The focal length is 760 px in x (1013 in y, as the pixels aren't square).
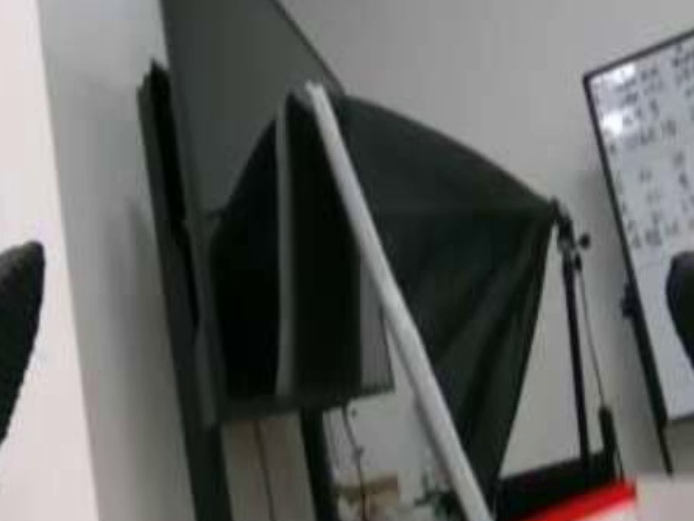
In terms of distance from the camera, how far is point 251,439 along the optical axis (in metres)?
1.278

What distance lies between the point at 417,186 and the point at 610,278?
5.055 ft

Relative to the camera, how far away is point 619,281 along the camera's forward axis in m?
2.745

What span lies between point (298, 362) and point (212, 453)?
0.155m

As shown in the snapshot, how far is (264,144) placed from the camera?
3.780 ft

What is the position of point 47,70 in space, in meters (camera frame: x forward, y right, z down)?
(1.027, -0.416, -0.196)

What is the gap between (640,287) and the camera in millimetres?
2515

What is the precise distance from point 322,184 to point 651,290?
1520 millimetres

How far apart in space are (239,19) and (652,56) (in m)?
1.814

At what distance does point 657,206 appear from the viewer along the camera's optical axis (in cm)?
251.3

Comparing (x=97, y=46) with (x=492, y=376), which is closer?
(x=97, y=46)

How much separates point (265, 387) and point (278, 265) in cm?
17.4

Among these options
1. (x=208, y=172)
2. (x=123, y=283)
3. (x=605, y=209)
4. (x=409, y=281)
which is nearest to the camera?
(x=208, y=172)

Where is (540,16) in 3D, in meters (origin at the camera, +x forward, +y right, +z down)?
(2.857, 0.706, -0.673)

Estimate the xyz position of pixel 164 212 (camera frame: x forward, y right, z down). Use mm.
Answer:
(1048, -255, -48)

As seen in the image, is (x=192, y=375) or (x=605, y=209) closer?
(x=192, y=375)

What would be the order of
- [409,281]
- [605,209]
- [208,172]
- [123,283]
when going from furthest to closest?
[605,209] > [409,281] > [123,283] > [208,172]

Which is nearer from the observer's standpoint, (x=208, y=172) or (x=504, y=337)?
(x=208, y=172)

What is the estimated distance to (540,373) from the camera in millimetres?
2814

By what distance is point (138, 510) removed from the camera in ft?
3.344

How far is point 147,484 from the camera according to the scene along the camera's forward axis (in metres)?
1.057

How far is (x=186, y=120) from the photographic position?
2.961ft

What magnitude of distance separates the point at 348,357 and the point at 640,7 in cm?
191.8
